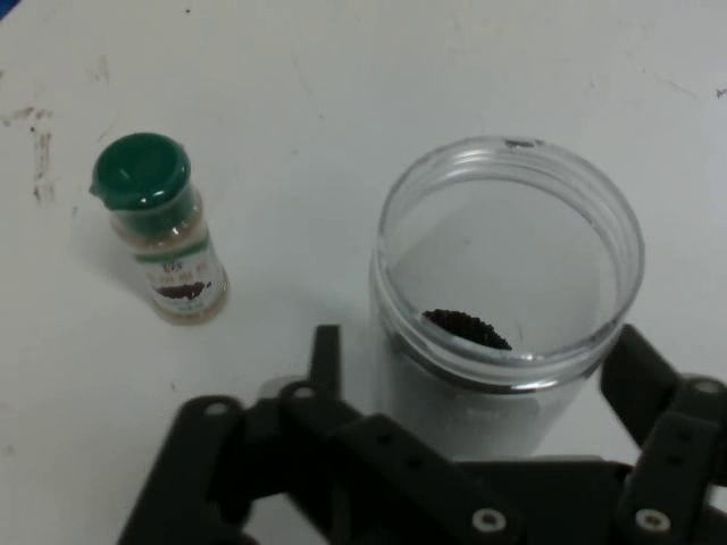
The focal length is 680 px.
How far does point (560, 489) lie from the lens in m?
0.113

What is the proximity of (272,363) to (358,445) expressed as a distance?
0.222 meters

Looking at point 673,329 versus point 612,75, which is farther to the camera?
point 612,75

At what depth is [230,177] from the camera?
0.390 meters

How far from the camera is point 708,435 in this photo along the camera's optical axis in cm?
11.9

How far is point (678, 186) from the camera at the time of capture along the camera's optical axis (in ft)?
1.227

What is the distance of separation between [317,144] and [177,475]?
0.993ft

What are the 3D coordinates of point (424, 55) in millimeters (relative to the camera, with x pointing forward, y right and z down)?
(429, 37, -135)

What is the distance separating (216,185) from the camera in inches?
15.25

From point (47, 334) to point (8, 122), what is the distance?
5.85 inches

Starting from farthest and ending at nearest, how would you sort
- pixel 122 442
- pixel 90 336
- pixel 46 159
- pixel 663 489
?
pixel 46 159 → pixel 90 336 → pixel 122 442 → pixel 663 489

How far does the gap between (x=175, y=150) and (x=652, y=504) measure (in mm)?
223

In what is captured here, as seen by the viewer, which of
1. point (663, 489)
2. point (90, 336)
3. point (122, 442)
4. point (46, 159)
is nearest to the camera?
point (663, 489)

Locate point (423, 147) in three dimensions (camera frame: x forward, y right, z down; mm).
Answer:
(395, 34, -72)

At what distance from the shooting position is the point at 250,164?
0.394m

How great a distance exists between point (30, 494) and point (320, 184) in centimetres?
20.8

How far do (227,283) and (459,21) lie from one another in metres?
0.231

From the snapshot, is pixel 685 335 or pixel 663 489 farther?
pixel 685 335

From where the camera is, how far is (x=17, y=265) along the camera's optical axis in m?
0.365

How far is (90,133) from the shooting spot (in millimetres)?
408

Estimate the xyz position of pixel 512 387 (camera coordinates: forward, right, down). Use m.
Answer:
(0.159, 0.034, 0.027)

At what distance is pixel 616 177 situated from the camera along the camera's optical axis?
0.378 metres
